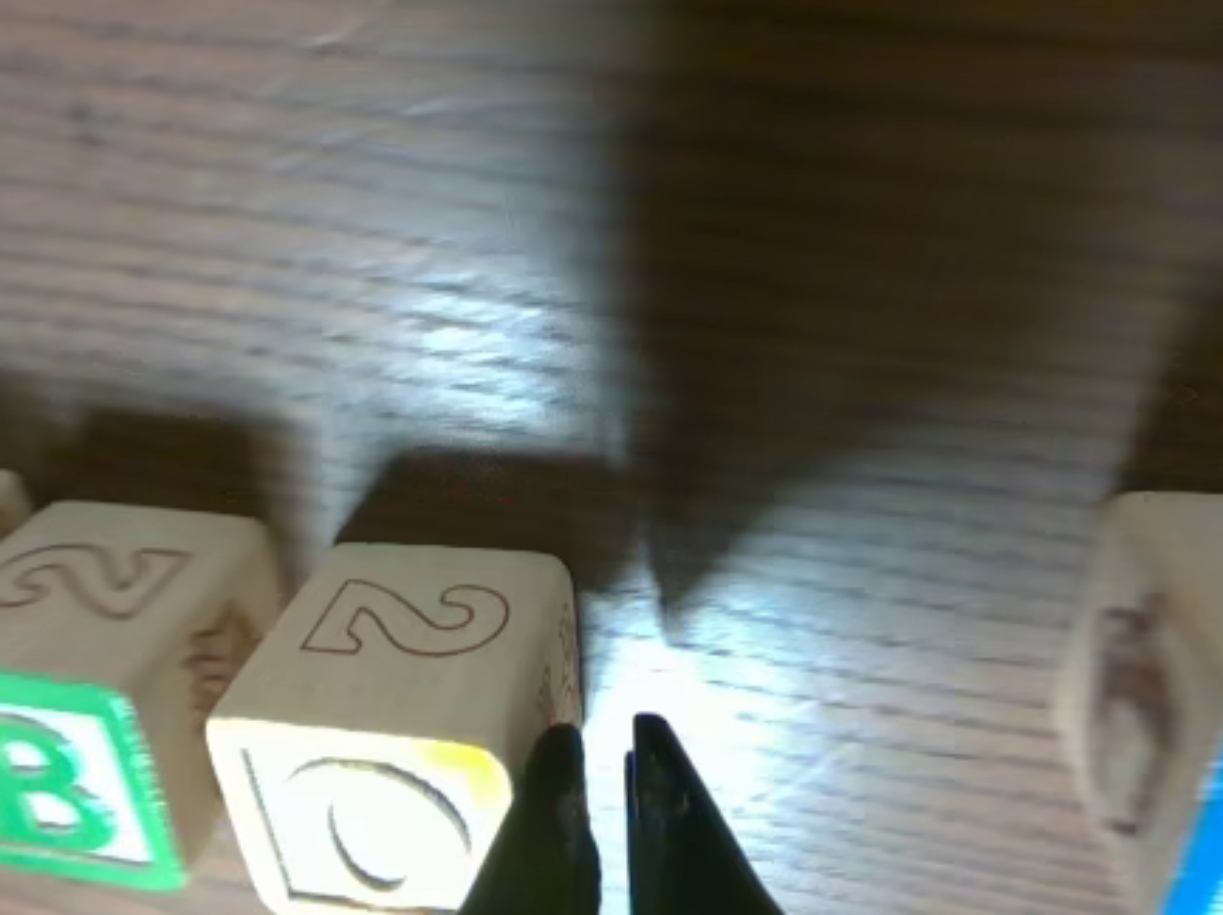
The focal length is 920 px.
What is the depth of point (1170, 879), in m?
0.07
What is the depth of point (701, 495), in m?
0.10
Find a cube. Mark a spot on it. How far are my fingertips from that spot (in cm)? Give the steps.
Where the fingertips would meet: pixel (582, 801), depth ≈ 9.5 cm
Cube: pixel (402, 690), depth ≈ 8.6 cm
Forward = object depth - fingertip depth = 8.6 - 9.5 = -0.9 cm
Right of the fingertips ≈ -1.7 cm
Down from the fingertips ≈ -1.4 cm
Straight-line distance = √(forward² + right² + down²) = √((-0.9)² + (-1.7)² + (-1.4)²) = 2.4 cm
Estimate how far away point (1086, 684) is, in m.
0.10
